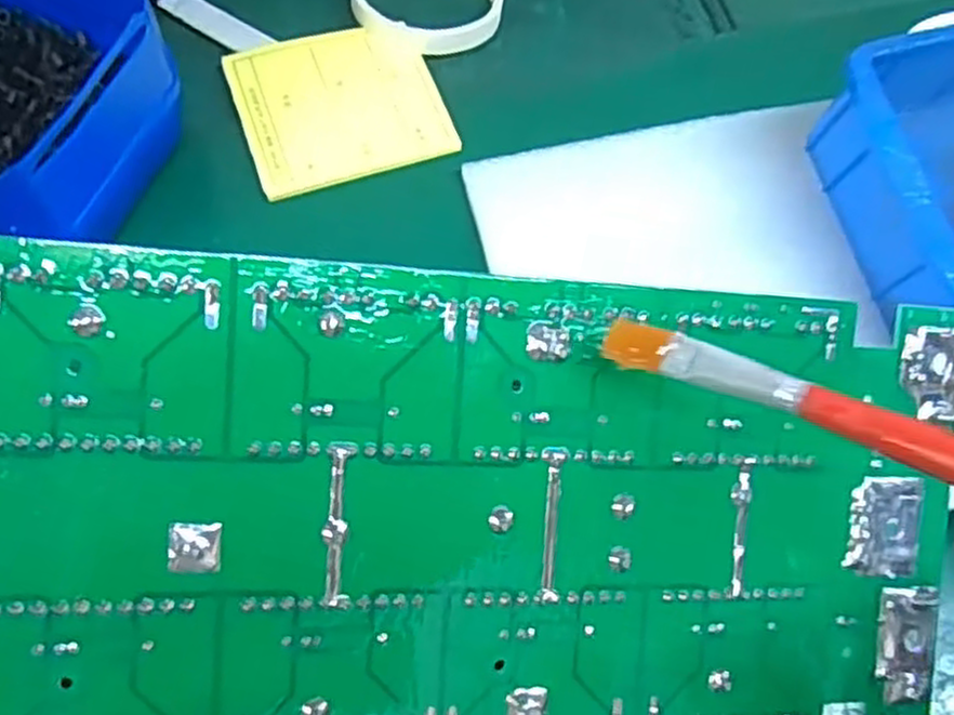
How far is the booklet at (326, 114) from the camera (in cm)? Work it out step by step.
Edges: (243, 131), (434, 78)
Physical span: about 10.6 cm
Span in pixels = sqrt((434 - 243)^2 + (131 - 78)^2) = 198 px
Focal length: about 800 px
Depth = focal length * physical span / span in pixels = 800 * 10.6 / 198 = 42.8 cm
